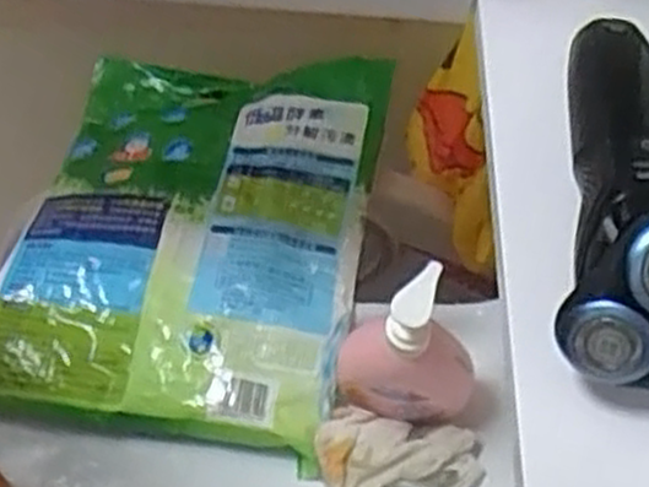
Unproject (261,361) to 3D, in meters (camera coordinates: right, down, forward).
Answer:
(-0.042, 0.079, 0.663)

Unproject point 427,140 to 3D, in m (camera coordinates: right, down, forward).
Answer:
(0.083, -0.083, 0.777)

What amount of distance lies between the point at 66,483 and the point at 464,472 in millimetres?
270

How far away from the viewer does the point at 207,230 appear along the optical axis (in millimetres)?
700

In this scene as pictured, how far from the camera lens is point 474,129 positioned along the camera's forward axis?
0.708 meters

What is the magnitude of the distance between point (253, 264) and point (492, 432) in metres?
0.202

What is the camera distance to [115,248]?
2.280 feet

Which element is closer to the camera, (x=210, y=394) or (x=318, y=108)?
(x=210, y=394)

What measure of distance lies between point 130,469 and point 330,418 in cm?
14.4

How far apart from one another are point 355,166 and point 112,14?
0.294 metres

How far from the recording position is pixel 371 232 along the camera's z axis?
794 millimetres

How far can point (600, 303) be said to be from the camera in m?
0.287

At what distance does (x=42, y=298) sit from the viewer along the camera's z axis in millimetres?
690

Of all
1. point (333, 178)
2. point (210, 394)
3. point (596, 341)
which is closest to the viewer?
point (596, 341)

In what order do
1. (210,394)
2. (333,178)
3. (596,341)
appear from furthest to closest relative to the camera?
(333,178)
(210,394)
(596,341)

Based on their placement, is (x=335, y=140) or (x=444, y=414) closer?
(x=444, y=414)

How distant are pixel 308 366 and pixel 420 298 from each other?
159 mm

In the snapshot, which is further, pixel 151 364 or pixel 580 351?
pixel 151 364

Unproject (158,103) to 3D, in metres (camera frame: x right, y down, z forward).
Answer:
(-0.139, -0.117, 0.811)

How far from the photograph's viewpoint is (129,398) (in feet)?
2.174

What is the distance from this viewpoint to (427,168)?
80.6 centimetres

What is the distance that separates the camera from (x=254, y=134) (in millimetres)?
736

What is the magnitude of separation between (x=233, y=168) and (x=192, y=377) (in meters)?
0.163
